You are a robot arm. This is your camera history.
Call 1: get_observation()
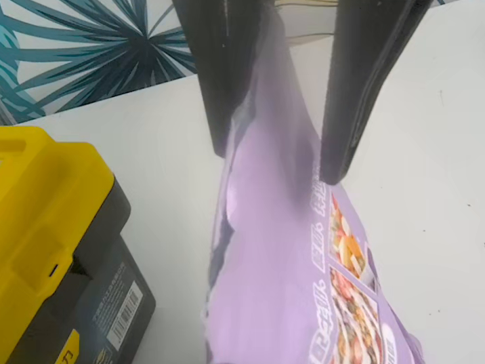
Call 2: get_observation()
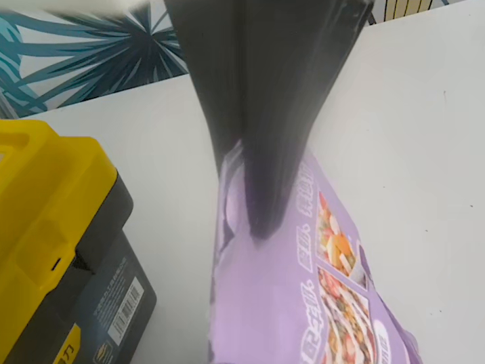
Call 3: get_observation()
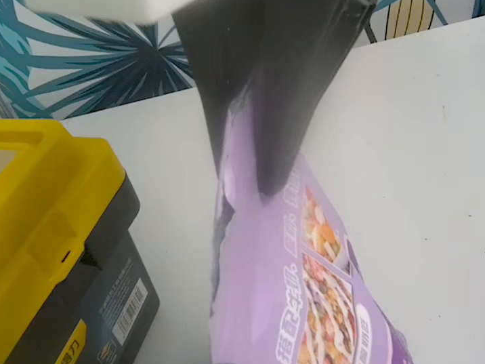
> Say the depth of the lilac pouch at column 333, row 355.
Approximately 0.163 m.
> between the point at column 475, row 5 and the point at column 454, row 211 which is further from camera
The point at column 475, row 5.
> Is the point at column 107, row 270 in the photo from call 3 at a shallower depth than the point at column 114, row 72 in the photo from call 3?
Yes.
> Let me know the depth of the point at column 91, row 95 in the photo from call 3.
Approximately 0.689 m.
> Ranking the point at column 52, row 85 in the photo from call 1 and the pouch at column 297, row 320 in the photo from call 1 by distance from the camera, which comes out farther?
The point at column 52, row 85 in the photo from call 1.
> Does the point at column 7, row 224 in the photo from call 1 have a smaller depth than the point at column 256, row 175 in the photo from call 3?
No.
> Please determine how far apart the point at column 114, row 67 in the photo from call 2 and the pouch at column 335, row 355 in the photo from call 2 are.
Approximately 0.590 m.
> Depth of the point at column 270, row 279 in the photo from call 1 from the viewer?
Approximately 0.130 m.
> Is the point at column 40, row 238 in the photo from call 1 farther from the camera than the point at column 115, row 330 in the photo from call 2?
No.
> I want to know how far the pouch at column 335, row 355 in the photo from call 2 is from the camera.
Approximately 0.152 m.
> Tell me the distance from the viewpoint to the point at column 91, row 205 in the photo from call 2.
Approximately 0.273 m.
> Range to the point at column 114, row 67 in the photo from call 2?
Approximately 0.656 m.
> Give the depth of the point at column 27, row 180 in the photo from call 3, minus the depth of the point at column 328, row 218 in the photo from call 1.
0.067 m.
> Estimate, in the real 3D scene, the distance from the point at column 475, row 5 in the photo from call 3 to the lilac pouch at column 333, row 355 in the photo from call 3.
Approximately 0.628 m.
